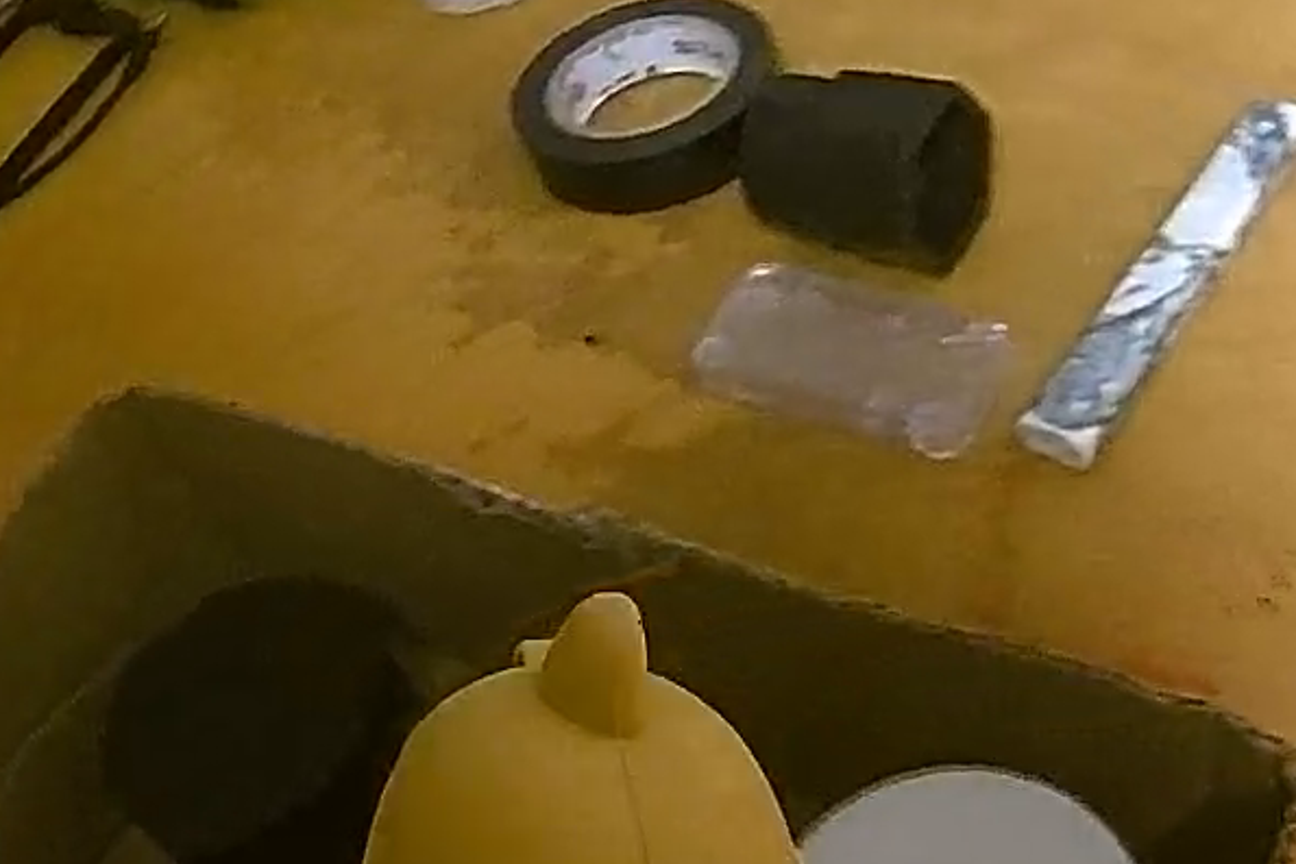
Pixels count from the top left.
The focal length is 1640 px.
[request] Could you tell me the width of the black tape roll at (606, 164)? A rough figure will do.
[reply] 7 centimeters
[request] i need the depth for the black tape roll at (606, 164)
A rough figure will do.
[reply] 40 centimeters
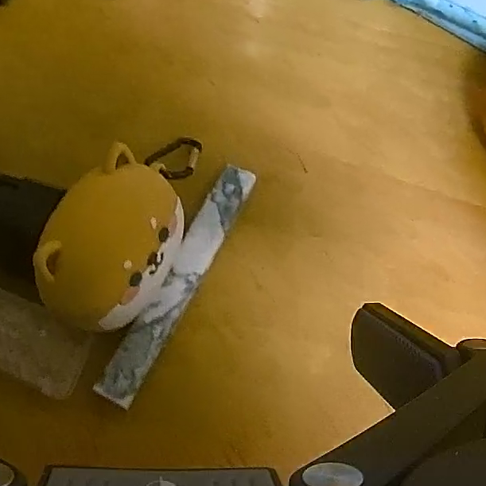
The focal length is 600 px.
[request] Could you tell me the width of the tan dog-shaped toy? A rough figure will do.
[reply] 5 centimeters
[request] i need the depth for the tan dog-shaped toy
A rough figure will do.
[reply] 21 centimeters
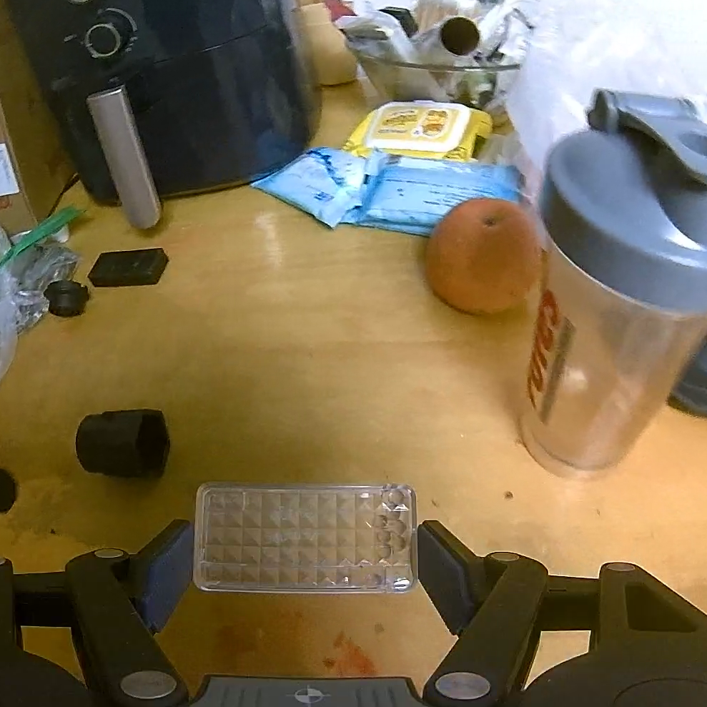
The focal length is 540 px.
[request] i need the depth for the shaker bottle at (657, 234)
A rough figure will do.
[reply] 14 centimeters
